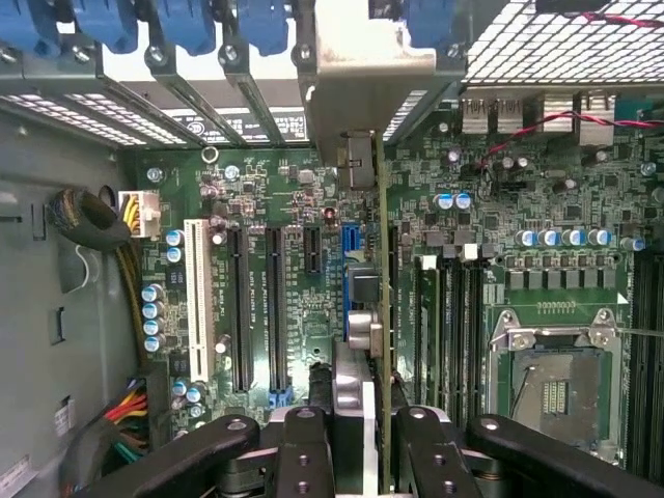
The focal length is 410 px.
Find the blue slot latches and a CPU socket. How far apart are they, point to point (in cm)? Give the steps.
Blue slot latches: at (188, 21), depth ≈ 9.8 cm
CPU socket: at (555, 379), depth ≈ 22.9 cm
Gap in the image plane ≈ 20.6 cm
Depth gap = 22.9 - 9.8 = 13.1 cm
Distance = sqrt(gap in the image plane^2 + depth gap^2) = sqrt(20.6^2 + 13.1^2) = 24.4 cm
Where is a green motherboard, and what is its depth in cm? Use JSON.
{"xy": [311, 187], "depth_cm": 22.2}
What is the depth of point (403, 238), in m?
0.224
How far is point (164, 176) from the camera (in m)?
0.220
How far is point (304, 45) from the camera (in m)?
0.111
